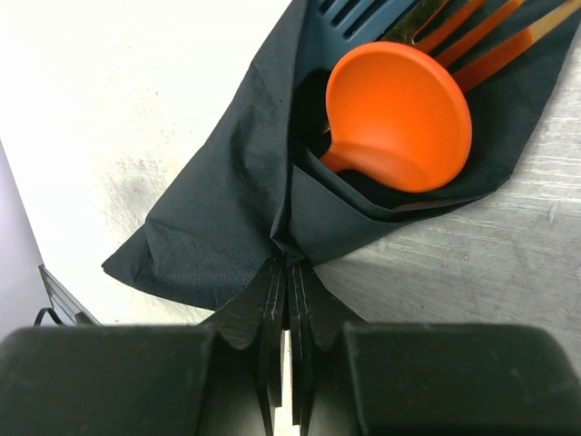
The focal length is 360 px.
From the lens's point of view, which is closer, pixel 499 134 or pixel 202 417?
pixel 202 417

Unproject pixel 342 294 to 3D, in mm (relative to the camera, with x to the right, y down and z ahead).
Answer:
(21, 31, 141)

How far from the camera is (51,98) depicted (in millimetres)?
312

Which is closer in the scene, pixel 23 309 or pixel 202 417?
pixel 202 417

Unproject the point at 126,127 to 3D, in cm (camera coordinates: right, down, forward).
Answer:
(-10.3, -5.7, 22.7)

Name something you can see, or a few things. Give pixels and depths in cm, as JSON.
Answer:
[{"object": "utensils", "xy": [399, 119], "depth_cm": 8.8}]

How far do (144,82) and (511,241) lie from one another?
189 mm

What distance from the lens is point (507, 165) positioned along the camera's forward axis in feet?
0.28

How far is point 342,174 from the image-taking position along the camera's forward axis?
10.9cm

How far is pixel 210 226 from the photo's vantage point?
15.1 centimetres

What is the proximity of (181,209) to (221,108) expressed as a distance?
0.05 m

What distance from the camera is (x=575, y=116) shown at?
0.08 metres

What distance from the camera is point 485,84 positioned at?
84 millimetres

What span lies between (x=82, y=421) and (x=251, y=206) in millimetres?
111

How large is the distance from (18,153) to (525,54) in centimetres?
58.2

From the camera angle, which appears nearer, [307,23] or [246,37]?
[307,23]

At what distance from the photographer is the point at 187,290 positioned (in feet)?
0.56

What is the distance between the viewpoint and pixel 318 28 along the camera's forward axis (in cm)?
9.5
